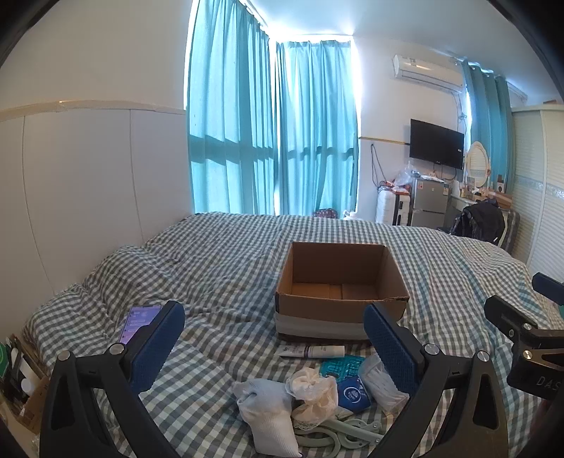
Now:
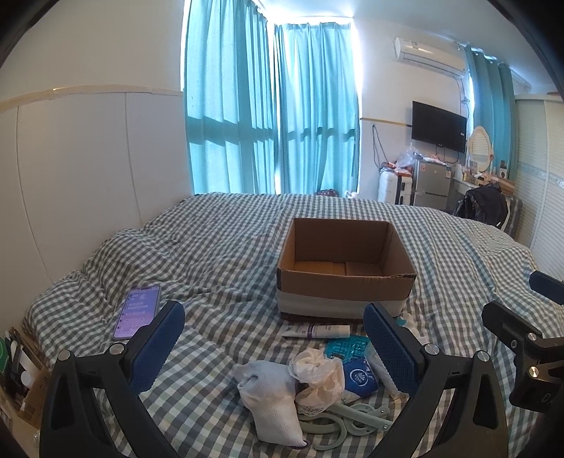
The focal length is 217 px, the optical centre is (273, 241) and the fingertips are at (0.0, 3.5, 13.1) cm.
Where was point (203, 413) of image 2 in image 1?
[204, 427]
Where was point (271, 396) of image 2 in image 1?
[269, 411]
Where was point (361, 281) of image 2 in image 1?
[356, 304]
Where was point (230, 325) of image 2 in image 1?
[230, 345]
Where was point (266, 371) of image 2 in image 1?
[264, 388]
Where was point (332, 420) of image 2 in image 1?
[326, 434]
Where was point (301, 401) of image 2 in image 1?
[297, 416]
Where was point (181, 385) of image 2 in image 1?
[183, 400]
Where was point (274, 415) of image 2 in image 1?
[271, 429]
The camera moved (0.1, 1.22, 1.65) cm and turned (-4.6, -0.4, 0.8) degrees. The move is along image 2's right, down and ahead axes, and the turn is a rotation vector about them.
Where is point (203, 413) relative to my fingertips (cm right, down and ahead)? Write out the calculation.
In image 1: (204, 427)
Lens distortion: too large to triangulate
Estimated depth ≈ 16.5 cm
Right of the camera ≈ -7.3 cm
Down from the camera ≈ 18.1 cm
Offset = (right, down, depth) - fingertips = (-7.3, 18.1, 16.5) - (0.0, 3.5, 13.1) = (-7.3, 14.6, 3.4) cm
Between the fingers? no
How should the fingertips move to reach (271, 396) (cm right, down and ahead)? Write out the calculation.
In image 1: (269, 411)
Lens distortion: too large to triangulate
Estimated depth ≈ 17.9 cm
Right of the camera ≈ -0.2 cm
Down from the camera ≈ 15.8 cm
Offset = (right, down, depth) - fingertips = (-0.2, 15.8, 17.9) - (0.0, 3.5, 13.1) = (-0.2, 12.3, 4.8) cm
Between the fingers? no
